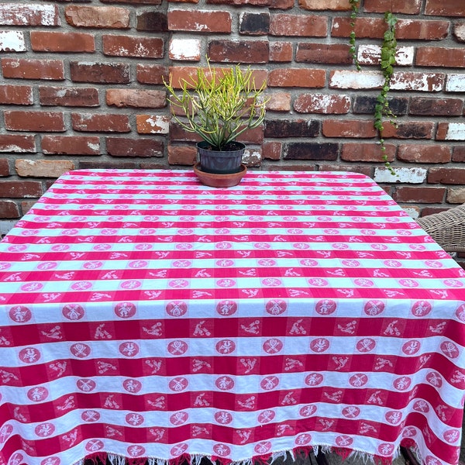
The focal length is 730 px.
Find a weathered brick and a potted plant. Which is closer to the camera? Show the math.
Weathered brick: pixel (97, 16), depth: about 238.2 cm
Potted plant: pixel (218, 115), depth: about 215.4 cm
Comparison: 215.4 < 238.2
Closer to the camera: potted plant
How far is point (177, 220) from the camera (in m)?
1.941
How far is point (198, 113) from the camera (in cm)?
223.1
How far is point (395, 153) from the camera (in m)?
2.569
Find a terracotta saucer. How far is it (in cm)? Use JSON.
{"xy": [220, 177], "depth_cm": 215.3}
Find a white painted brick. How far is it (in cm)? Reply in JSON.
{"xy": [376, 55], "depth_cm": 244.0}
